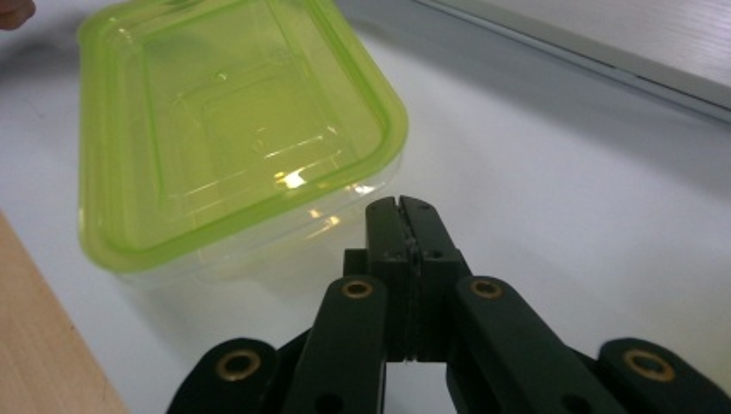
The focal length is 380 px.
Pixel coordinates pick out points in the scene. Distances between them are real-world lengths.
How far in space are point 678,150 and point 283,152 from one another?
0.178 metres

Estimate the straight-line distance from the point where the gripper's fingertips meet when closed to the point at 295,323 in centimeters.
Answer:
6.3

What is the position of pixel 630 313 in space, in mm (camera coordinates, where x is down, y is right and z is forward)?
(38, 94, 132)

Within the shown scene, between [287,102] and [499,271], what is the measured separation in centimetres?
13.9

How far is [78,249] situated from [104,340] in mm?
51

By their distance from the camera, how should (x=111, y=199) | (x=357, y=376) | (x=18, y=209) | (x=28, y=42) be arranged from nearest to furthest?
(x=357, y=376) < (x=111, y=199) < (x=18, y=209) < (x=28, y=42)

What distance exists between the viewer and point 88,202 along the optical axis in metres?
0.122

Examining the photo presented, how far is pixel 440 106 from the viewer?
18.9 cm

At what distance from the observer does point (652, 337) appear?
127mm

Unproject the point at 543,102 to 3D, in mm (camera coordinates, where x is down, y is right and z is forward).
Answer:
(-51, 87, 182)

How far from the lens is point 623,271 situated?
0.455 ft

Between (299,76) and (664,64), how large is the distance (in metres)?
0.177

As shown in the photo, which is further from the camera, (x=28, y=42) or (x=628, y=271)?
(x=28, y=42)

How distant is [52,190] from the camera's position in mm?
196

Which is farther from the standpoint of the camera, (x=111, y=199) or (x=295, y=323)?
(x=295, y=323)

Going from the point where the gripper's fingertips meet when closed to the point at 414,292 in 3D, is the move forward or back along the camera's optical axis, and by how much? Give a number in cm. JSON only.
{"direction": "back", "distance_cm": 3.3}

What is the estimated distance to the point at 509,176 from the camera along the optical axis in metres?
0.165

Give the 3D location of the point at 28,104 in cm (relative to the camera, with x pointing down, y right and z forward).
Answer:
(-6.4, -21.0, 23.2)

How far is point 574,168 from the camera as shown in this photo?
16.2cm

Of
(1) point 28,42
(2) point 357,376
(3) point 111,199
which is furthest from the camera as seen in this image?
(1) point 28,42

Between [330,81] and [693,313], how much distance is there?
18.8cm

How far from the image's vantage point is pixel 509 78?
0.192m

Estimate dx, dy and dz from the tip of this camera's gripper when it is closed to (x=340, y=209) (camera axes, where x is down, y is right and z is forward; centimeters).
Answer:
(-0.5, -2.0, 5.5)

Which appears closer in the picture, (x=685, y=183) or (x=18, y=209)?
(x=685, y=183)

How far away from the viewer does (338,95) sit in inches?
7.98

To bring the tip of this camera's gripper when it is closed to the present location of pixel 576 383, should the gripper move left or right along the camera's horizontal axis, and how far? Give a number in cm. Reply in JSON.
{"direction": "right", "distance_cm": 1.9}

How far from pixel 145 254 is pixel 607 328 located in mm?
154
